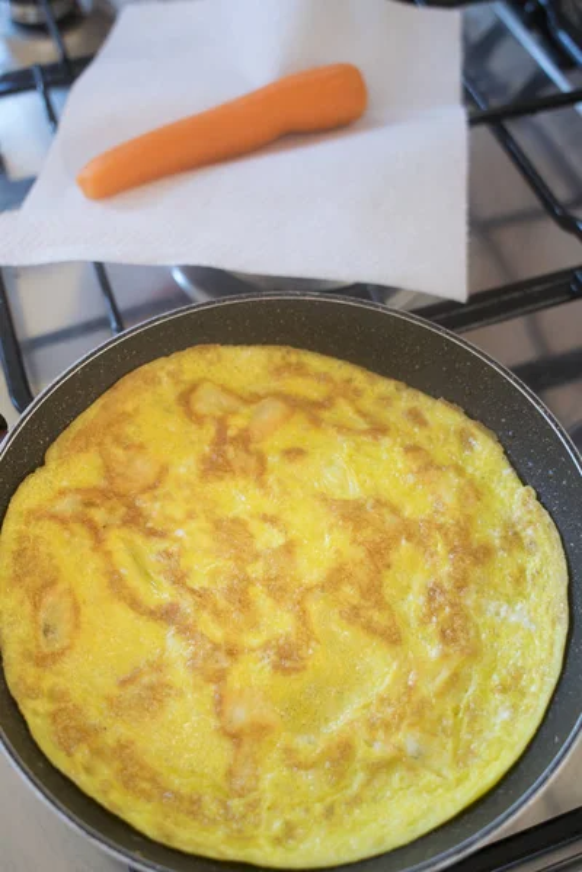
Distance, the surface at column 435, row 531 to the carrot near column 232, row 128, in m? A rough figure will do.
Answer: 0.24 m
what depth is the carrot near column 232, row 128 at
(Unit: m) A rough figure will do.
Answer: 0.66 m
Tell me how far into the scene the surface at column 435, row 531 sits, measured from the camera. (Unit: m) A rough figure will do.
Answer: 0.56 m
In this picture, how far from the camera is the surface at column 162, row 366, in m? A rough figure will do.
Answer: 0.59 m
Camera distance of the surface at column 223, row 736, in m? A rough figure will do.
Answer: 0.52 m
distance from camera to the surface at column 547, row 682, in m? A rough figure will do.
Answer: 0.53 m
